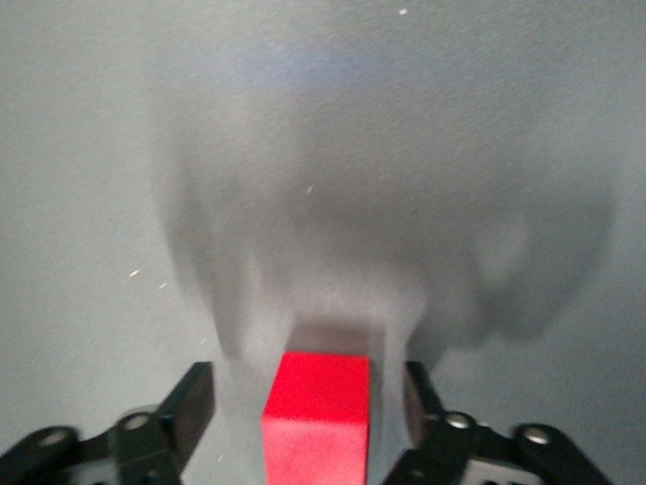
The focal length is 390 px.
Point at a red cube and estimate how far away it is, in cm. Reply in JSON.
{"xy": [315, 414], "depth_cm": 13.1}
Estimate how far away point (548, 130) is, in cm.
11.9
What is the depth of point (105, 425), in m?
0.19
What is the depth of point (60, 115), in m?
0.14
